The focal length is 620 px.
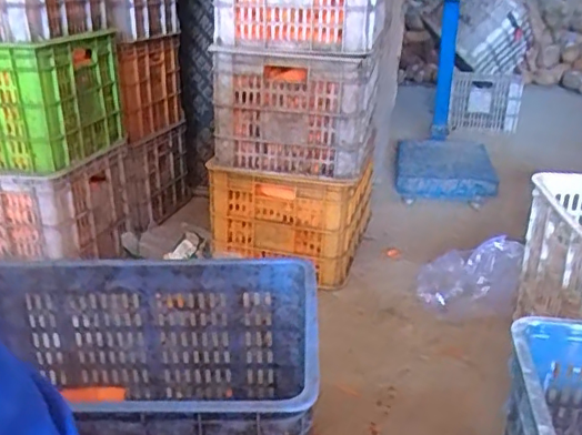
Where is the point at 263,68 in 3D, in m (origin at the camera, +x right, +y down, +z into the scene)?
(-0.060, -0.331, 1.377)

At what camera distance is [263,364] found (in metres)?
1.029

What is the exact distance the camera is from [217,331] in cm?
100.7

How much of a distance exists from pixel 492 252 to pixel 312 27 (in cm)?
61.6

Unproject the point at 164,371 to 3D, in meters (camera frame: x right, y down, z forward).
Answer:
(-0.210, 0.257, 1.037)

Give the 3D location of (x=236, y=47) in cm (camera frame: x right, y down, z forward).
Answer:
(-12.2, -37.7, 137.4)

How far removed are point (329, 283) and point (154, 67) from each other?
82.2 cm

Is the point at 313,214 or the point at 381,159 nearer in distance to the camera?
the point at 313,214

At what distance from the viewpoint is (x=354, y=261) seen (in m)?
1.615

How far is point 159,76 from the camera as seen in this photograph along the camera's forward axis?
182.9 cm

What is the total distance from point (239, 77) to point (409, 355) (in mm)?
699

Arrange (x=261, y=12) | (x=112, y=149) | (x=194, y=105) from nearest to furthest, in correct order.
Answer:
(x=261, y=12)
(x=112, y=149)
(x=194, y=105)

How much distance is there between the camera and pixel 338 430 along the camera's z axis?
3.398 ft

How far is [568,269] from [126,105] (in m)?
1.137

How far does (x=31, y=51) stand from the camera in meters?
1.257

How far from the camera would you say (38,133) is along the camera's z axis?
1.312 m

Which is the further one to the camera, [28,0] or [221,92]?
[221,92]

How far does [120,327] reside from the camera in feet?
3.320

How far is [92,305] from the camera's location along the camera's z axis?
0.996m

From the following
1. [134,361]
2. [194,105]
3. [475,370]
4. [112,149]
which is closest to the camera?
[134,361]

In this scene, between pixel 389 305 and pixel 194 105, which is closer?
pixel 389 305

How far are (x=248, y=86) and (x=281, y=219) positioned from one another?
31.5cm

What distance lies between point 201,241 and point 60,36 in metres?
0.585
